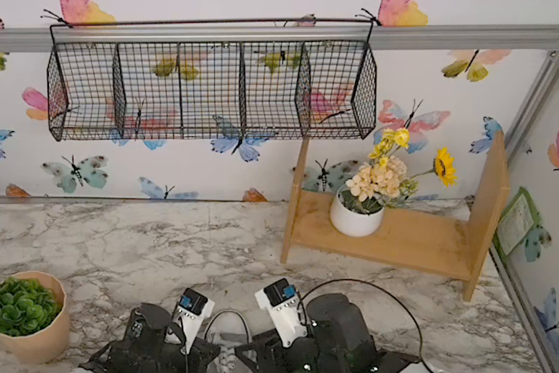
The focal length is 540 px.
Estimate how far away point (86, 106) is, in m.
1.03
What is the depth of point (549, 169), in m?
1.04
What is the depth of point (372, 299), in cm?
106.7
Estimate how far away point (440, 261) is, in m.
1.04
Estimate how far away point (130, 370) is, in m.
0.73
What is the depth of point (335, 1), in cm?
93.2
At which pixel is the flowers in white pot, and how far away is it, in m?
(384, 181), 0.924 m
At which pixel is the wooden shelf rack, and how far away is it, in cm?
(455, 241), 106.5 cm
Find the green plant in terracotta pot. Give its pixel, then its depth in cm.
(29, 310), 90.5 cm
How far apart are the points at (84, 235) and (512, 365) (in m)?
0.87
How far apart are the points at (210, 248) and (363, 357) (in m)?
0.51
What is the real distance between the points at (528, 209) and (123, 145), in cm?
85.2
